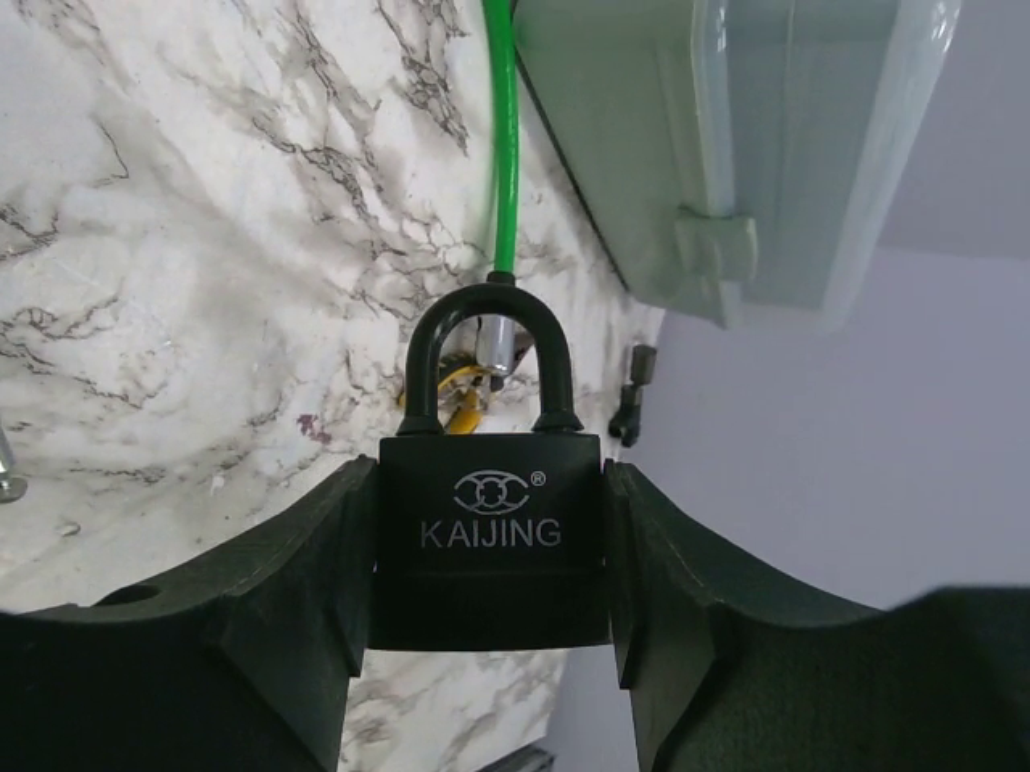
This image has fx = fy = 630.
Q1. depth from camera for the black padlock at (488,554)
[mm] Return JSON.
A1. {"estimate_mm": 134}

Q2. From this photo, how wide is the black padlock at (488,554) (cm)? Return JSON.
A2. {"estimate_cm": 4.9}

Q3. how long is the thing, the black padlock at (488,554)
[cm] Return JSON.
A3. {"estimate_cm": 8.7}

